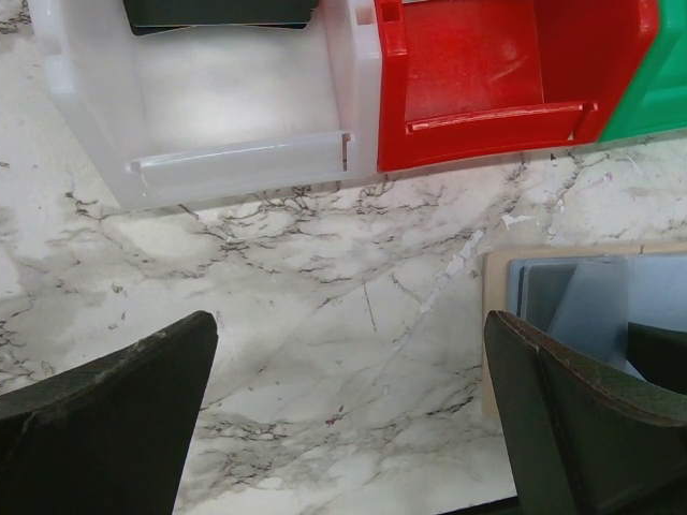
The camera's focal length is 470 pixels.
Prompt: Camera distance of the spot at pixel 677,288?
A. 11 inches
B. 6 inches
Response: A

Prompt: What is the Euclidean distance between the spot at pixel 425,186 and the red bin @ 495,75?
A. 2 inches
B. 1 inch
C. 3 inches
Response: C

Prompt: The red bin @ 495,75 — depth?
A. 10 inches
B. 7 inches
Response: A

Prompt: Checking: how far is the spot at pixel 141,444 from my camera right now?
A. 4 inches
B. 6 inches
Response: A

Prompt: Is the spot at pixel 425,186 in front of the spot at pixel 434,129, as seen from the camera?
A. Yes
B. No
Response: B

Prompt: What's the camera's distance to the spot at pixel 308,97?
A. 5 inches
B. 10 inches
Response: B

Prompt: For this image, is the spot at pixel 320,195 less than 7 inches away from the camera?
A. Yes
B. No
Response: B

